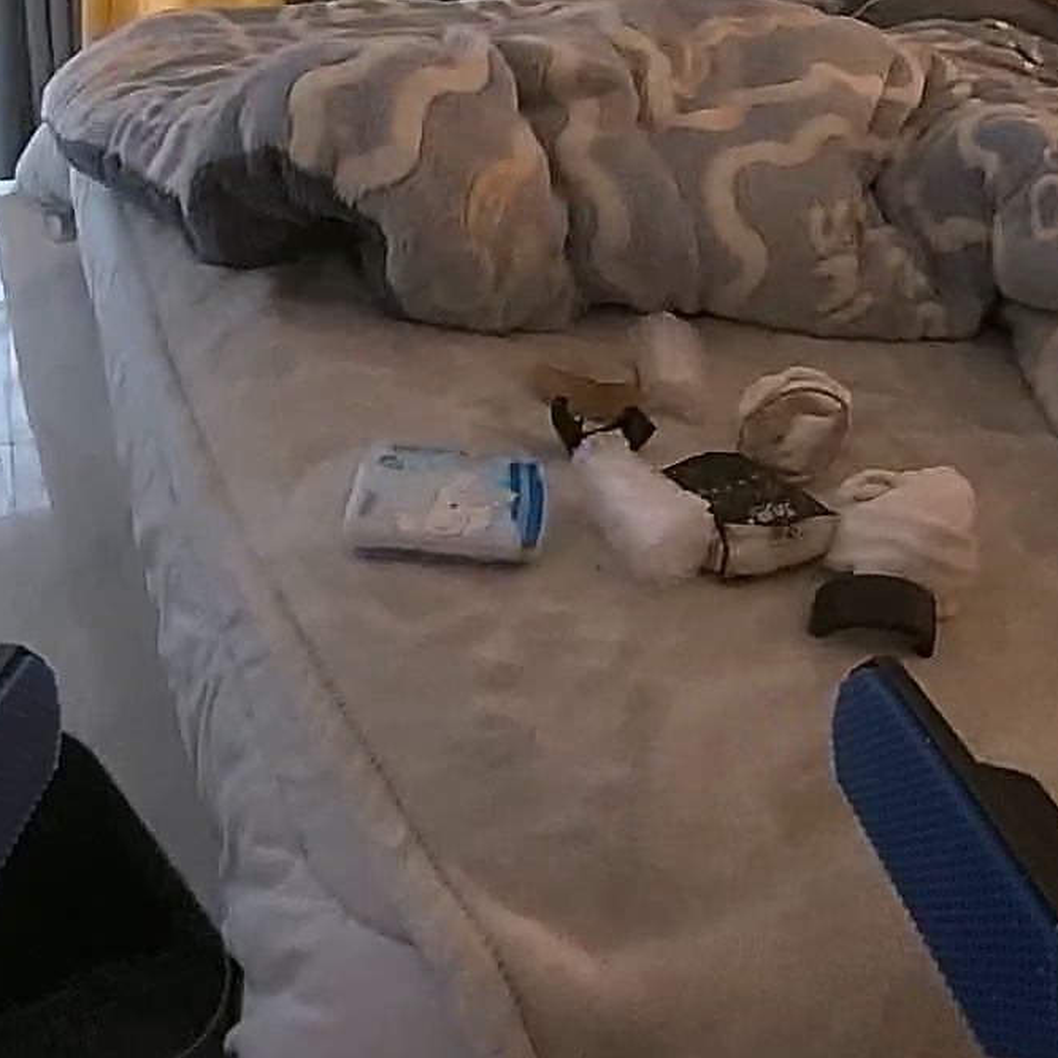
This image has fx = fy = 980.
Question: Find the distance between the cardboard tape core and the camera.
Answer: About 42.5 cm from the camera.

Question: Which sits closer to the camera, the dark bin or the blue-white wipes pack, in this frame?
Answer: That's the blue-white wipes pack.

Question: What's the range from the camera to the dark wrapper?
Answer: 36.5 cm or so.

